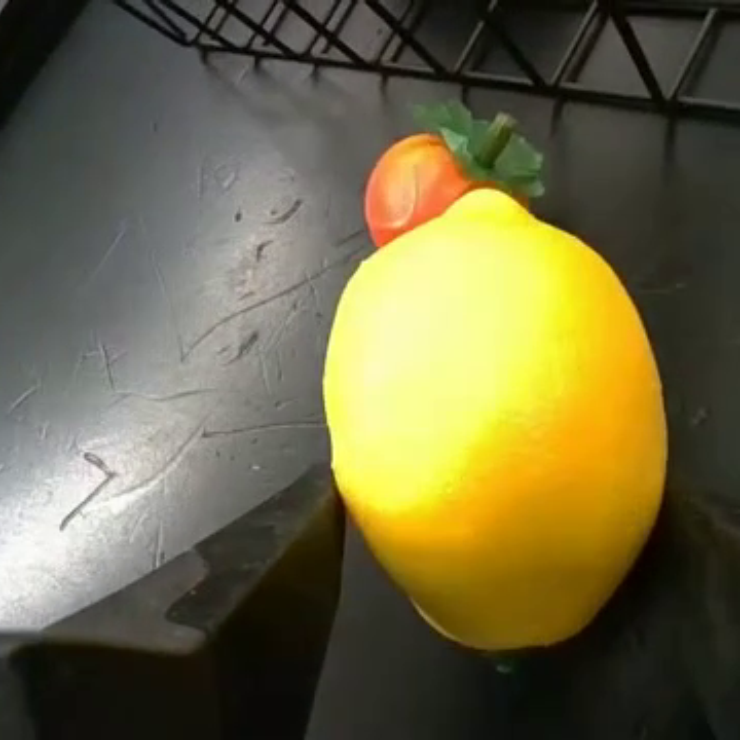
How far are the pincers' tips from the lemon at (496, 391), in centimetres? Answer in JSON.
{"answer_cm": 3.0}
